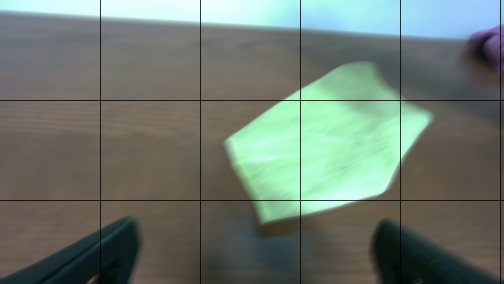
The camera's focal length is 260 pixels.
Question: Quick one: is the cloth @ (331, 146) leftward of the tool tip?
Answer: no

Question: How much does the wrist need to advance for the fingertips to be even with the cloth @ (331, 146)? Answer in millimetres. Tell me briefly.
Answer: Around 216 millimetres to go.

